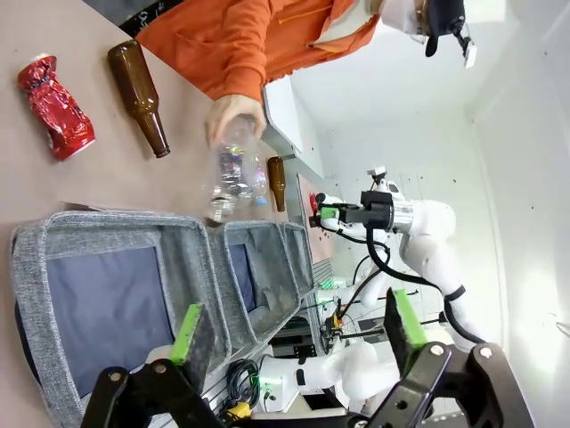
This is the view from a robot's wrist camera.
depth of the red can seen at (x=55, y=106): 0.27 meters.
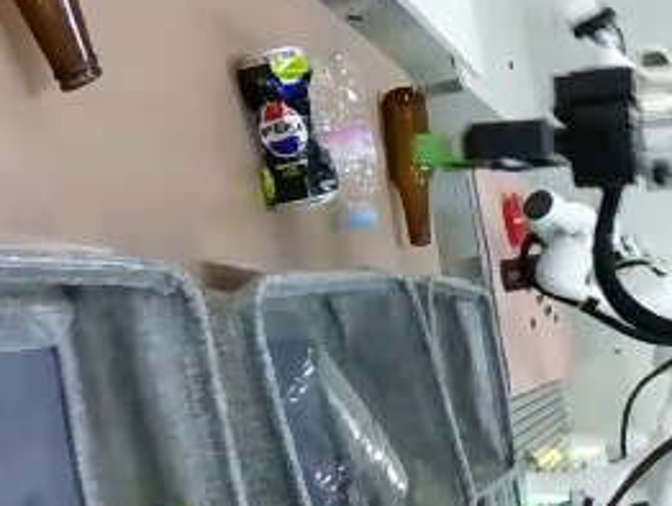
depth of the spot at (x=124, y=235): 0.57 meters.
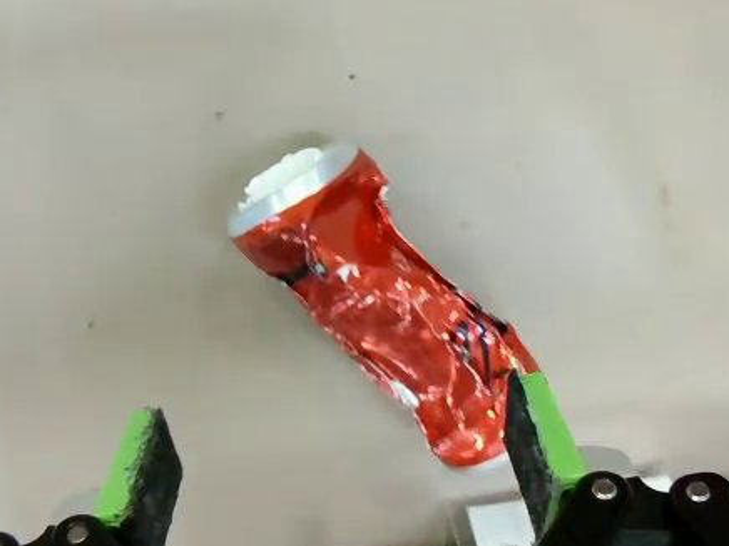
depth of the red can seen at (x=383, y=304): 0.20 meters.
